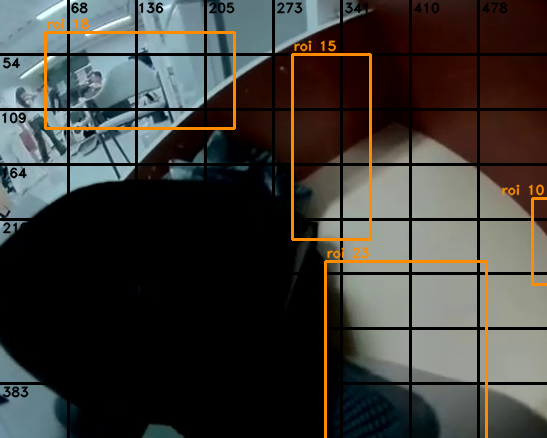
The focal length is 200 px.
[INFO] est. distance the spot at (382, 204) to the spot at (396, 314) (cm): 7.4
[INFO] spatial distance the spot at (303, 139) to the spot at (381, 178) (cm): 6.5
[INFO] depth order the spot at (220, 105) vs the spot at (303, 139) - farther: spot at (303, 139)
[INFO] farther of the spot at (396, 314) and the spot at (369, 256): spot at (369, 256)
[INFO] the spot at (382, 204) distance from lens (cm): 13.3
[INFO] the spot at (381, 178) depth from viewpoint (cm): 14.6
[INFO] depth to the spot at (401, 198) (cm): 13.1
